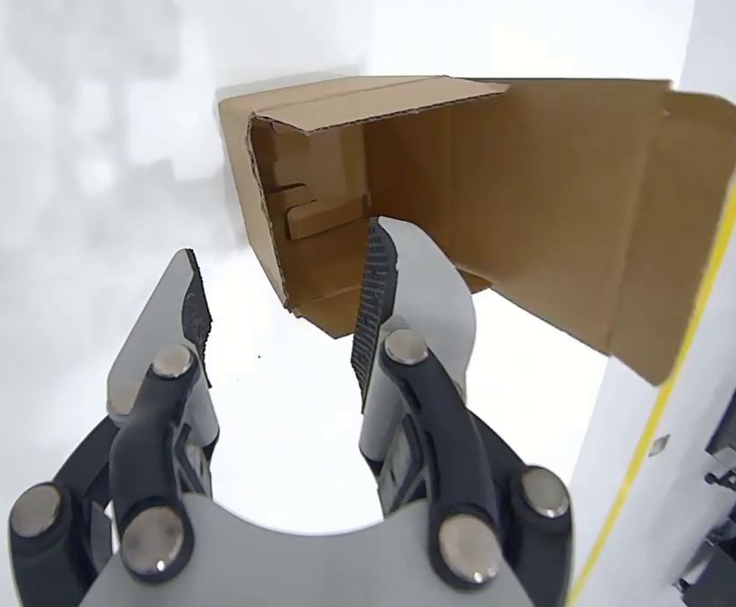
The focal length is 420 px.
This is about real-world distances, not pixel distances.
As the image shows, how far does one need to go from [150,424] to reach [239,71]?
0.19 m

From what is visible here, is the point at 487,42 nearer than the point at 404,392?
No

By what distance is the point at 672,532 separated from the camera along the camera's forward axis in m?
3.07

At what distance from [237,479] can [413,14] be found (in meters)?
0.35

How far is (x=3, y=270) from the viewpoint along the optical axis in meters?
0.19

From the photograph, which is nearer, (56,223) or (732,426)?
(56,223)

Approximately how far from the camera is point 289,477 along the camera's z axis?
0.35 meters

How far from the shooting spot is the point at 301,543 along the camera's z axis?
63 mm

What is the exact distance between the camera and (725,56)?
1.23 m

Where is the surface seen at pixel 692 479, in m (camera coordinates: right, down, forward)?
(1.974, 1.082, 2.726)

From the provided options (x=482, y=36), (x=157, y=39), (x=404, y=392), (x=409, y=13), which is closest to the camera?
(x=404, y=392)

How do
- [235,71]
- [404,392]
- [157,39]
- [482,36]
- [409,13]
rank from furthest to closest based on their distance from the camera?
[482,36] → [409,13] → [235,71] → [157,39] → [404,392]

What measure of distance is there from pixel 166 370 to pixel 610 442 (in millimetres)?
2341

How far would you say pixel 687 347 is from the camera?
6.306 ft

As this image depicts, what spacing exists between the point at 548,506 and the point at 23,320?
262 mm

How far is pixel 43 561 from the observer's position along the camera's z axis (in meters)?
0.06

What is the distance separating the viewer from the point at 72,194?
191 millimetres

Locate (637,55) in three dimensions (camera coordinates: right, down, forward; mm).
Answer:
(198, -180, 298)

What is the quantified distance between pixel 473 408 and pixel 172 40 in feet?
1.21

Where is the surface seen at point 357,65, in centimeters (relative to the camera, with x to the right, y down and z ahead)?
(-0.7, -13.4, 22.4)

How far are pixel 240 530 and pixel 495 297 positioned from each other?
0.32m

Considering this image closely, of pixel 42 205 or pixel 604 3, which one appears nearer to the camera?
pixel 42 205

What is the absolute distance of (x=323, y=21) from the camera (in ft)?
0.67
